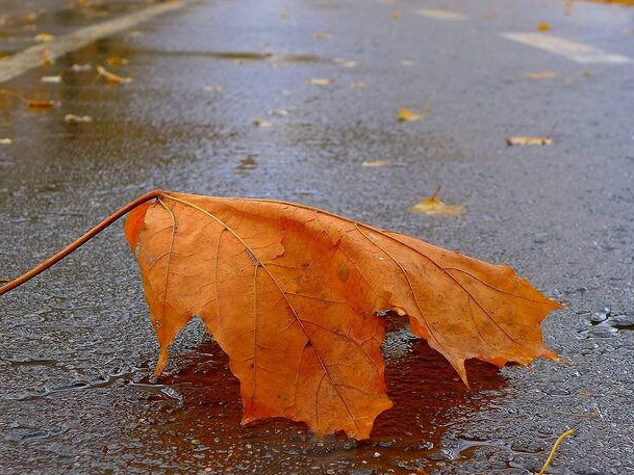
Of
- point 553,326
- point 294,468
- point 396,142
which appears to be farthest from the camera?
point 396,142

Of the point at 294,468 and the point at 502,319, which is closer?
the point at 294,468

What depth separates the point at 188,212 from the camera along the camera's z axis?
5.01ft

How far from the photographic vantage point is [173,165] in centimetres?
316

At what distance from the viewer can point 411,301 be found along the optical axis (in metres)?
1.43

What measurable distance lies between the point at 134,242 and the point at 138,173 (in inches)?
58.1

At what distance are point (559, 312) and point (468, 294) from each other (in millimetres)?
378

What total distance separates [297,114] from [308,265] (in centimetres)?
282

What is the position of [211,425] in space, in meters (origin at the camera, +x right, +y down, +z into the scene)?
(-0.12, 0.22, 1.36)

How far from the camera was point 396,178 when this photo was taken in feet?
9.88

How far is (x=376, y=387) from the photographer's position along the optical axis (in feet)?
4.37

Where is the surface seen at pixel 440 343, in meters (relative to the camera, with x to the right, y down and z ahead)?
(0.15, 0.13, 1.42)

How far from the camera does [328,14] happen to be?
11256 mm

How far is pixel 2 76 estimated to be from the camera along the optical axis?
532 cm

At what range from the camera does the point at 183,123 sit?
4.00 m

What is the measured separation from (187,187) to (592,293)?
1187mm

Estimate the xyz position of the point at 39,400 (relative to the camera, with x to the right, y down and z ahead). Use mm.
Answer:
(-340, 200, 1437)

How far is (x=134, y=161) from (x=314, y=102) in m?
1.45

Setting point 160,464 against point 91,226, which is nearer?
point 160,464

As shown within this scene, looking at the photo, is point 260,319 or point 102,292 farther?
point 102,292

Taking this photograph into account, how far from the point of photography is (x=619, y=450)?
131 cm

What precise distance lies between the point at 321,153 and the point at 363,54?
3494mm

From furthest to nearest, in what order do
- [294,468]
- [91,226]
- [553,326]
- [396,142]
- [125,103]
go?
1. [125,103]
2. [396,142]
3. [91,226]
4. [553,326]
5. [294,468]
